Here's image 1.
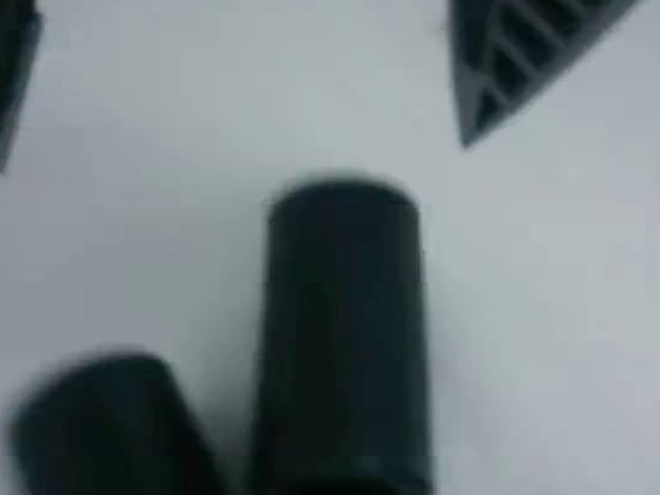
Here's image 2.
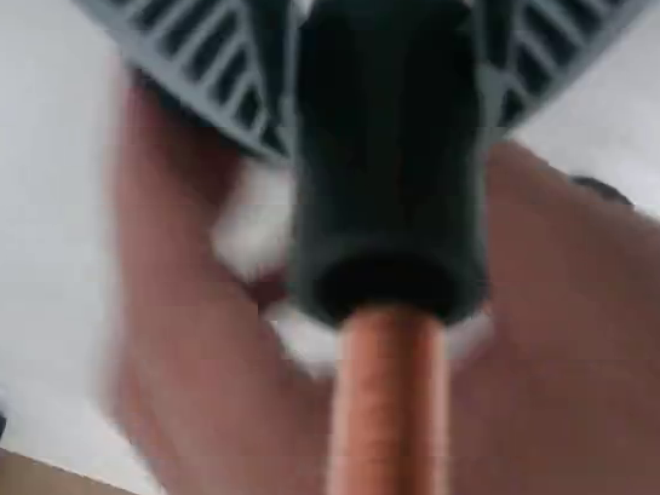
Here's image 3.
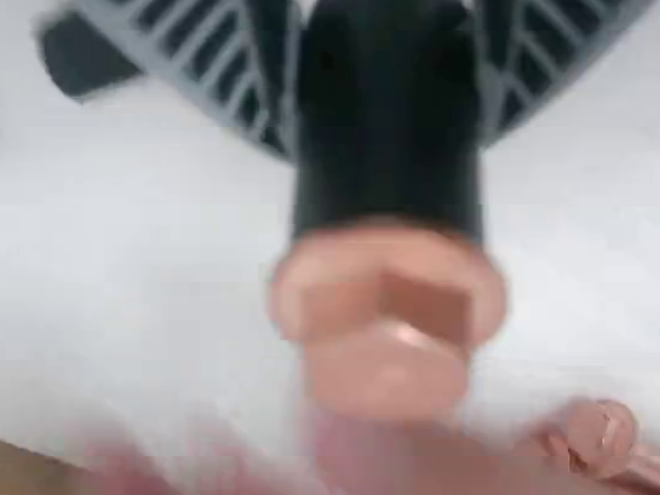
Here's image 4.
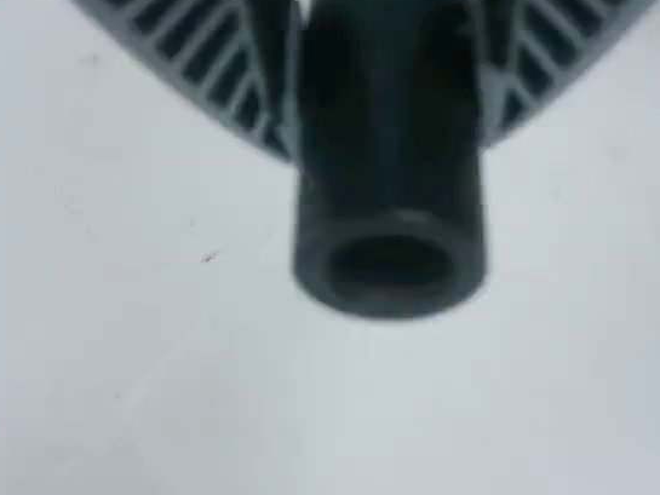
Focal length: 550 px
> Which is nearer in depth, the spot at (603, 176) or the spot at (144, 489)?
spot at (144, 489)
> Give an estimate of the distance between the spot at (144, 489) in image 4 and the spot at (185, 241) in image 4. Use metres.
0.106
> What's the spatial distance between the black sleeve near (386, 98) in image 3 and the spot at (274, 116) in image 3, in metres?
0.027
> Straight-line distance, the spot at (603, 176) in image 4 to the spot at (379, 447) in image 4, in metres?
0.177
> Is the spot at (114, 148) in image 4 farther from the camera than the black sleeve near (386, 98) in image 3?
yes
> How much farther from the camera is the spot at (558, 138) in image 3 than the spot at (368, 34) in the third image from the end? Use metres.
0.200
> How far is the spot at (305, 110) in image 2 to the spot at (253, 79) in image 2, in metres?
0.010
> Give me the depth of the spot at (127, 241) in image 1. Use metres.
0.149
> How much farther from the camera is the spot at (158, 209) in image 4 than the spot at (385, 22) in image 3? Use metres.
0.110
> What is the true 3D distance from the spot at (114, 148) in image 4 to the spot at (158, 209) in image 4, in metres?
0.029
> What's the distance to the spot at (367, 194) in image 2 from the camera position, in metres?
0.075
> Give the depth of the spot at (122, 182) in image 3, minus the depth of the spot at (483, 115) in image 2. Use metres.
0.254
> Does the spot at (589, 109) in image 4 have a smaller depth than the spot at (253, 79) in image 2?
no
